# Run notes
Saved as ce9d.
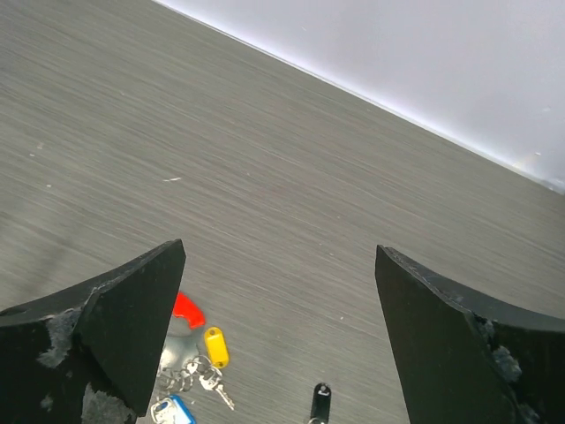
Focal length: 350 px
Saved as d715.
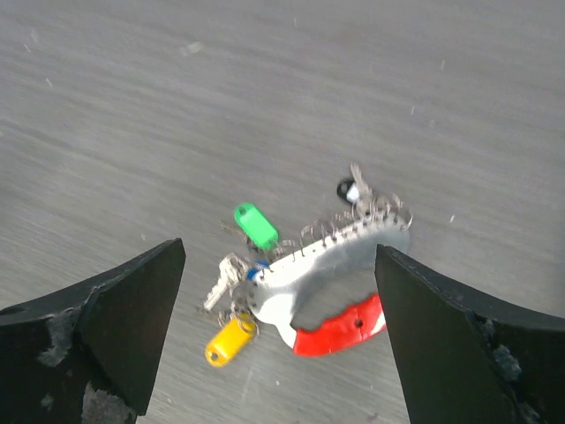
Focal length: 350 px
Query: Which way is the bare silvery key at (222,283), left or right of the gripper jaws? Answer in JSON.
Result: {"value": "left"}
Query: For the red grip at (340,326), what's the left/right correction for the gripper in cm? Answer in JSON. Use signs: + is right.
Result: {"right_cm": 4.9}
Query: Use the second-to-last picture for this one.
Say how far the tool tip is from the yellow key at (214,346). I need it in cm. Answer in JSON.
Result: {"value_cm": 31.2}
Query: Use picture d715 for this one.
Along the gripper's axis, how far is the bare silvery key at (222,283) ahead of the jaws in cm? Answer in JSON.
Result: {"value_cm": 6.5}
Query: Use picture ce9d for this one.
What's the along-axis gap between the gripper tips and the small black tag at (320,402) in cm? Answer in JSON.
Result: {"value_cm": 0.8}
